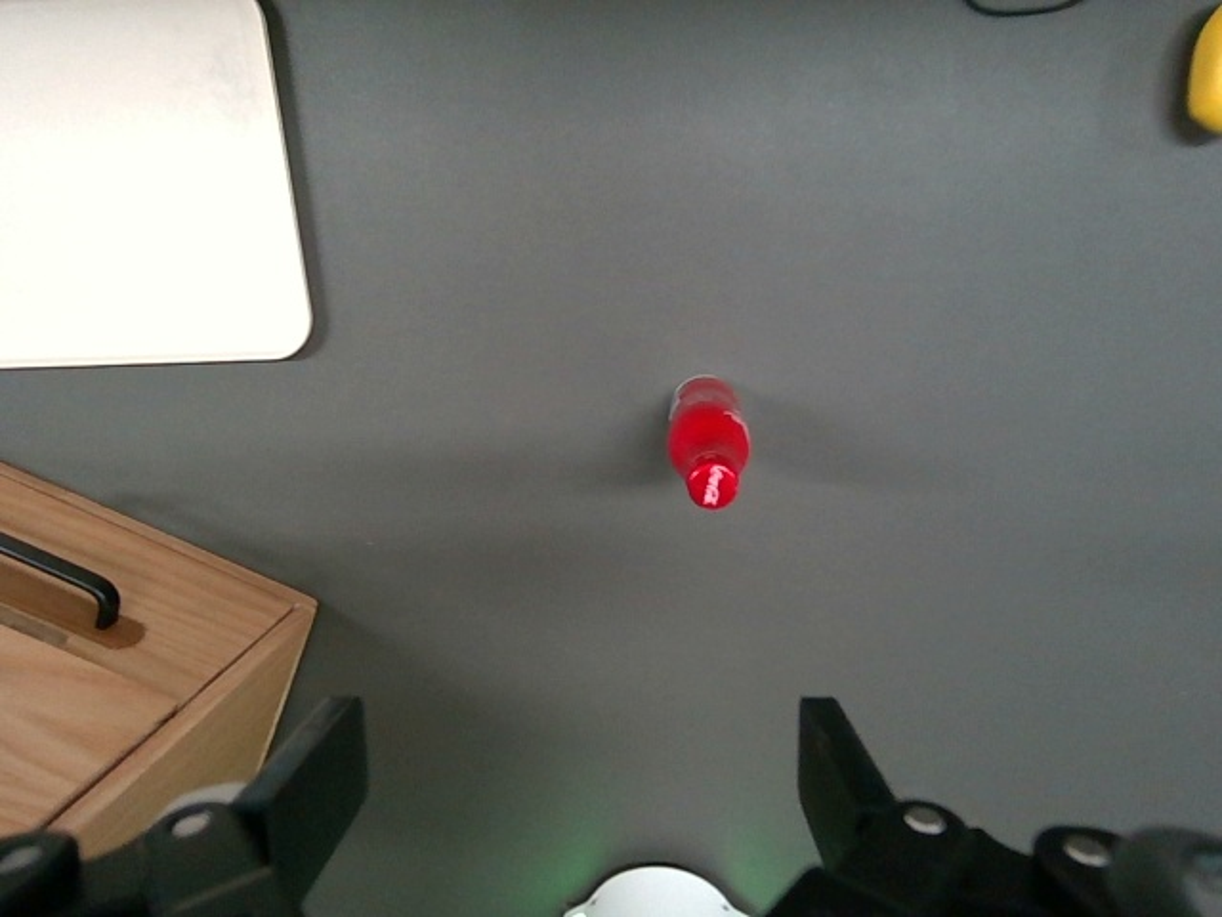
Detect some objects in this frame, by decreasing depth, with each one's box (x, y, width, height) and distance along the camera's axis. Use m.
white rectangular board: [0, 0, 311, 367], 0.562 m
wooden drawer box: [0, 464, 317, 392], 0.440 m
red plastic bottle: [668, 376, 82, 134], 0.425 m

